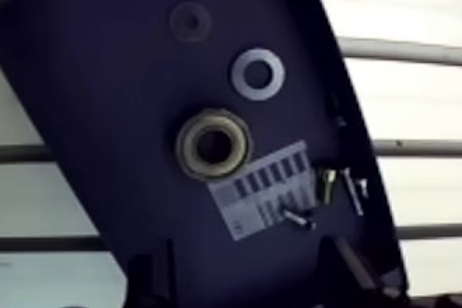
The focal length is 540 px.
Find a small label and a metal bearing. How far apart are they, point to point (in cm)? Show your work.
Small label: pixel (273, 185), depth ≈ 25.2 cm
Metal bearing: pixel (214, 140), depth ≈ 23.9 cm
Offset across the image ≈ 3.6 cm
Depth offset = 25.2 - 23.9 = 1.3 cm
Distance = sqrt(offset across the image^2 + depth offset^2) = sqrt(3.6^2 + 1.3^2) = 3.8 cm
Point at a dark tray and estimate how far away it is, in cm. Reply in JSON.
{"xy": [112, 80], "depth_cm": 23.0}
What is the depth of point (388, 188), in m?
0.26
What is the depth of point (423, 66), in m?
0.23
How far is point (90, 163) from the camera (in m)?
0.24
